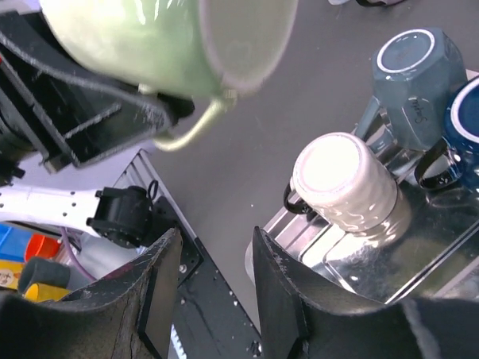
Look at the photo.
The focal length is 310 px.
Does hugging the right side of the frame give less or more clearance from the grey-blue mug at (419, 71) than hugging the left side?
less
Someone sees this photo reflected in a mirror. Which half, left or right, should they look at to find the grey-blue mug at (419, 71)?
left
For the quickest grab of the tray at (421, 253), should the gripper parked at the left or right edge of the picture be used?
right
